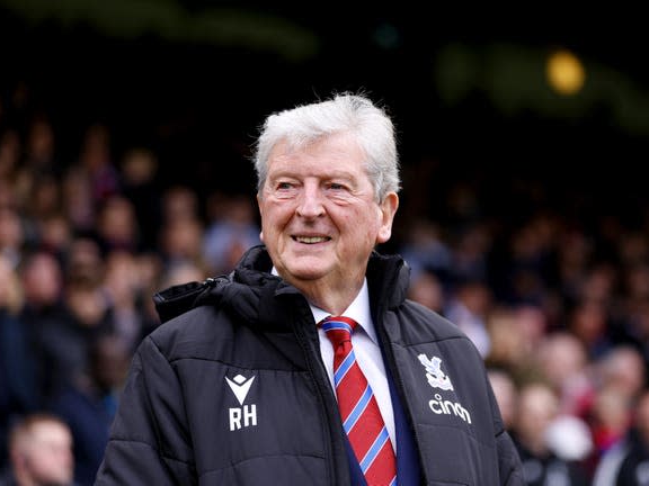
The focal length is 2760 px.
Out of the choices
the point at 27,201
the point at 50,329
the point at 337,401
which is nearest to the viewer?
the point at 337,401

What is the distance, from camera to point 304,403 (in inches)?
225

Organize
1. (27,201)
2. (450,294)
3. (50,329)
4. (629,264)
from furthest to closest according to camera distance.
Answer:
1. (629,264)
2. (450,294)
3. (27,201)
4. (50,329)

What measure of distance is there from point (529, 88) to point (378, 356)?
28602 millimetres

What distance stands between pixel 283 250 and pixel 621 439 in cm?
1086

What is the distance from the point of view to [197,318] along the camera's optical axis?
596cm

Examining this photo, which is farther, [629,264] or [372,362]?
[629,264]

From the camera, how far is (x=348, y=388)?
5.91 m

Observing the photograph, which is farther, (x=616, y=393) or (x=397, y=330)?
(x=616, y=393)

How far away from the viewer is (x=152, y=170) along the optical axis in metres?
21.9

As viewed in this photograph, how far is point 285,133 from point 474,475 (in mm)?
852

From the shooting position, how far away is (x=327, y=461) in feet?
18.3

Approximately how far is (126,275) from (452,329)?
33.8ft

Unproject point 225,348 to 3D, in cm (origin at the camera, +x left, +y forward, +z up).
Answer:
(21, 585, -22)

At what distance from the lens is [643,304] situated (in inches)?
977

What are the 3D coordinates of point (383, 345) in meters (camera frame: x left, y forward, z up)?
(-0.13, 6.11, -0.23)

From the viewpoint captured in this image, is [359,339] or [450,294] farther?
[450,294]

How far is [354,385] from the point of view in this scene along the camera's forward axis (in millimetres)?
5941

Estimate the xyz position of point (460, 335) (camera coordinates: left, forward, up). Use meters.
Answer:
(-0.32, 6.55, -0.22)

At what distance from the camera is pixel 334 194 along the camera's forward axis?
5.98 meters

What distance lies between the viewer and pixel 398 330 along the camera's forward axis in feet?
20.5

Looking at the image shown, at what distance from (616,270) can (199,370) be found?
2166cm

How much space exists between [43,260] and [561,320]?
886 cm
